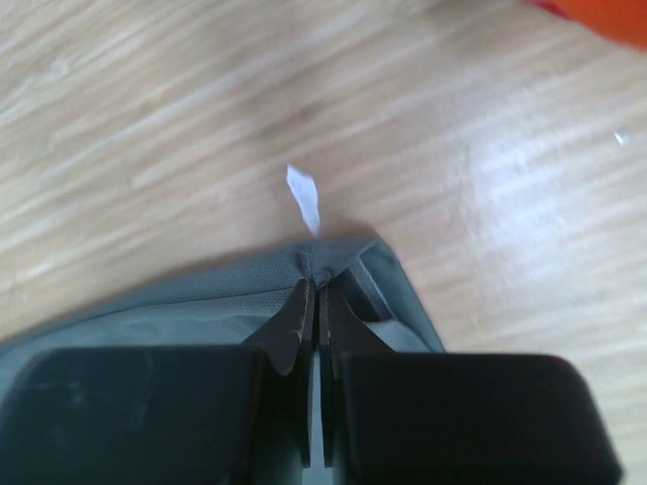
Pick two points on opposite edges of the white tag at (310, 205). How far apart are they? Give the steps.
Real span ≈ 2.6 cm
Edge pixels: (294, 168), (320, 226)
Apparent span = √((320 − 294)² + (226 − 168)²) = 64 px
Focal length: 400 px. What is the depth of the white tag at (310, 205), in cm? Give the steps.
Distance = focal length × real span / apparent span = 400 × 2.6 / 64 = 16.2 cm
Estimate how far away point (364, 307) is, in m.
0.171
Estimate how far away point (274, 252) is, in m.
0.172
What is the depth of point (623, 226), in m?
0.151
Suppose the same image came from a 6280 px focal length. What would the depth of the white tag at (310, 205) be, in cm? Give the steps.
Distance = focal length × real span / apparent span = 6280 × 2.6 / 64 = 255.1 cm
